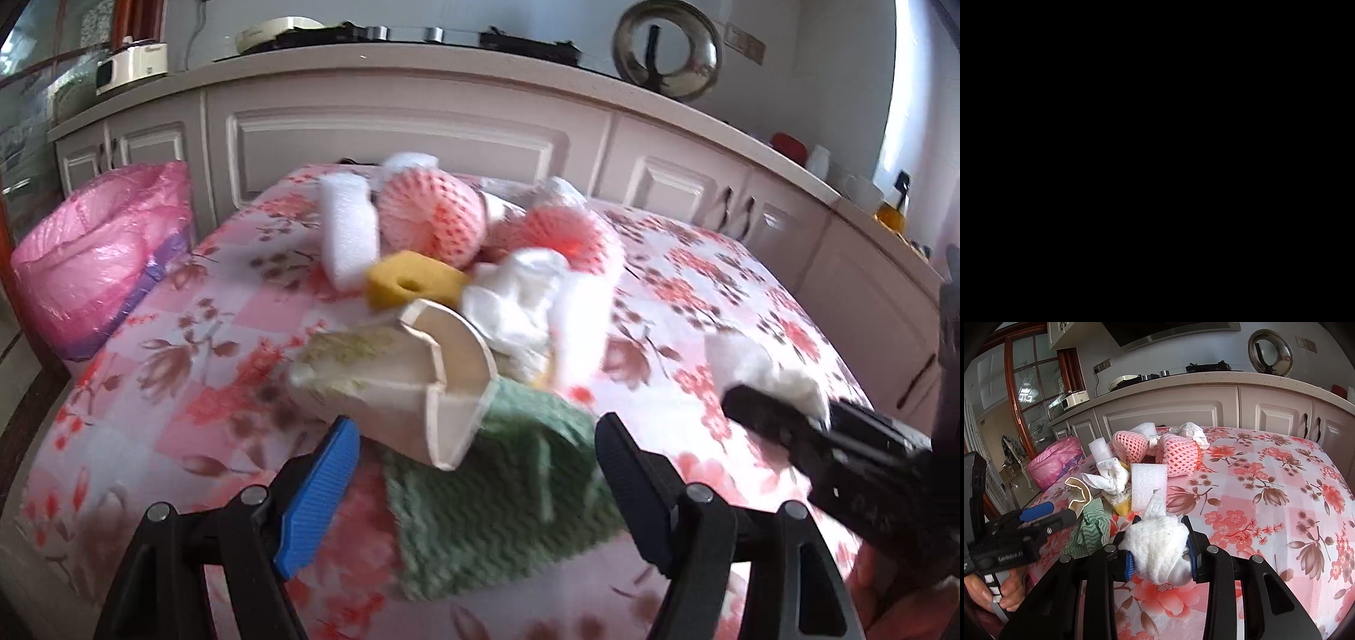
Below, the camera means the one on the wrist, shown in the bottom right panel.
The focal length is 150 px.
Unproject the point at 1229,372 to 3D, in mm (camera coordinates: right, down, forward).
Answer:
(216, -350, 344)

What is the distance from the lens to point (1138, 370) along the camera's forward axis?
1000mm

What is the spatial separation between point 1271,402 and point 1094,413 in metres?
0.872

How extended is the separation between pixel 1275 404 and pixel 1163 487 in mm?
486

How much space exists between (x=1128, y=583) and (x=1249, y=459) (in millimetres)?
321

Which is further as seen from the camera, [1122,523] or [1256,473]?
[1256,473]

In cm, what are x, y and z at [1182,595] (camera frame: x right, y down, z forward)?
(2.2, 11.4, 12.3)

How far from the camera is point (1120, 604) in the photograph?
121mm

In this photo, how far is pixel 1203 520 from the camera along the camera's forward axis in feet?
0.639

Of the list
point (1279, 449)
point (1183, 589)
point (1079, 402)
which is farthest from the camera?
point (1079, 402)

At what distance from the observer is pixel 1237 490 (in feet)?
0.733

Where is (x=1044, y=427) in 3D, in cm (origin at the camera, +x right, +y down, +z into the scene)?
(-123.4, -59.4, 117.2)

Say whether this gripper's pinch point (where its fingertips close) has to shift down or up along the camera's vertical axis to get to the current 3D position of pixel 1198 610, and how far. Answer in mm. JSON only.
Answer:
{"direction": "down", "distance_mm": 88}

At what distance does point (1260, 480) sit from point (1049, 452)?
0.765 m

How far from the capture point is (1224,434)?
422mm

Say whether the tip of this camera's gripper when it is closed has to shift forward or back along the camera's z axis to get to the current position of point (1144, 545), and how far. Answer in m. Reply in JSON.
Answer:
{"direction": "back", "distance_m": 0.051}

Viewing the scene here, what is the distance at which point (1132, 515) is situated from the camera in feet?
0.752

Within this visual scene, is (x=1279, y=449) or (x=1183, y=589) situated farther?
(x=1279, y=449)

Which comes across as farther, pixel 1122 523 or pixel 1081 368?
pixel 1081 368

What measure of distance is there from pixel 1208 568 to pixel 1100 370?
5.620 ft

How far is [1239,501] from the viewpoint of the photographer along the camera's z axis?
0.204 meters

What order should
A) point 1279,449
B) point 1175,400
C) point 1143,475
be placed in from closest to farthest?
point 1143,475
point 1279,449
point 1175,400

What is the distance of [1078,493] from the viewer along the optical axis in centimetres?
20.8

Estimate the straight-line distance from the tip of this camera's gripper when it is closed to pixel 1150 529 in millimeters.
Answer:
47

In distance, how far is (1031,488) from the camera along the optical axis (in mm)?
1964

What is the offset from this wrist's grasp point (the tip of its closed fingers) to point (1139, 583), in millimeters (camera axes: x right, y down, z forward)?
(-25, 75, 12)

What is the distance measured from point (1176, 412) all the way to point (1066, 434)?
3.269 ft
